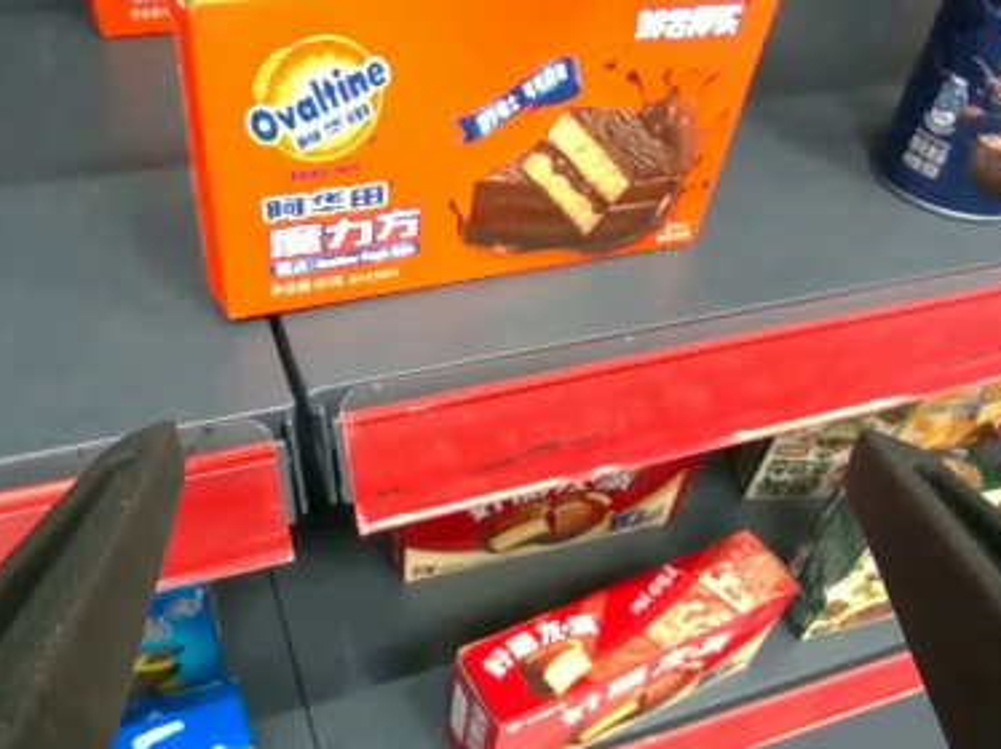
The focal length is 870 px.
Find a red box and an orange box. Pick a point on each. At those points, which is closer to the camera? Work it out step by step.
Red box: pixel (598, 664), depth ≈ 53.6 cm
Orange box: pixel (442, 143), depth ≈ 25.1 cm
Depths: 25.1 < 53.6
Answer: orange box
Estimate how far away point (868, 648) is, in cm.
67.8
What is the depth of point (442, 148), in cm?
25.2
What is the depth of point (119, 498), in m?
0.10
